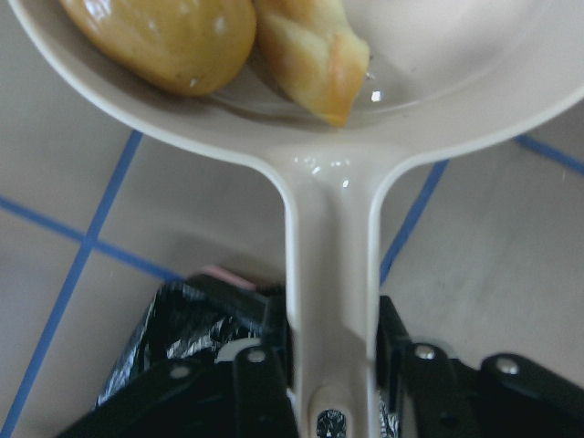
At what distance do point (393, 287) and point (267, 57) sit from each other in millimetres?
245

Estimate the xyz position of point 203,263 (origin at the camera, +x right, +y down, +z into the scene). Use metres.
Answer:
(-0.082, 0.039, 0.364)

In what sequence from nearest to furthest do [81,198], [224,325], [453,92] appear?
1. [453,92]
2. [224,325]
3. [81,198]

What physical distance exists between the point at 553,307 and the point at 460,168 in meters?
0.150

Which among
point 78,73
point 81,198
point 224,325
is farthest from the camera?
point 81,198

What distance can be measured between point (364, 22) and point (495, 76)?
0.060 meters

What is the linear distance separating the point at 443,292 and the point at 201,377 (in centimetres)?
30.4

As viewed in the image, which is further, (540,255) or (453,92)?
(540,255)

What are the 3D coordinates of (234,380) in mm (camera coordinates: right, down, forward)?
(-15, 39, 101)

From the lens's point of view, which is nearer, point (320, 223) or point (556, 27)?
point (320, 223)

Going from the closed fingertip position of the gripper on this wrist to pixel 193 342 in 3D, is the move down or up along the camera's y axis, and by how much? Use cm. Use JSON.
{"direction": "down", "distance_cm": 5.0}

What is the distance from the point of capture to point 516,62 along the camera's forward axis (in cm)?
17.5

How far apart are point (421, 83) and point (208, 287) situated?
0.653ft

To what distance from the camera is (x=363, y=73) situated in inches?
7.18

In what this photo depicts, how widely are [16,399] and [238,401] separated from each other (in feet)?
1.290

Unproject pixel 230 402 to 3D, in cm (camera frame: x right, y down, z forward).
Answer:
(-1.4, 3.7, 8.4)

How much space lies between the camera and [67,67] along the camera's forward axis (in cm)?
13.5

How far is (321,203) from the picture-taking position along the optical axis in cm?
14.1

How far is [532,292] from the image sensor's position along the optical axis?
0.372 meters

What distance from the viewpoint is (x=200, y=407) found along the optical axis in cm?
10.1

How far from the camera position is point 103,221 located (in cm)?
35.9

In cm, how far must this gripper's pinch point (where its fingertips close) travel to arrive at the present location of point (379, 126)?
8.5

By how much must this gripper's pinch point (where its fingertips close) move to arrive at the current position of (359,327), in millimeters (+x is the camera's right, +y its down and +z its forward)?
(8, -3, -21)

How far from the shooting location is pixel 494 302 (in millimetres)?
372

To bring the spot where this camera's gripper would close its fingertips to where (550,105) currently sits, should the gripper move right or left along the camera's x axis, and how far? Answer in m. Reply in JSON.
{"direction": "right", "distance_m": 0.068}

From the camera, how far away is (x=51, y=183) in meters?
0.356
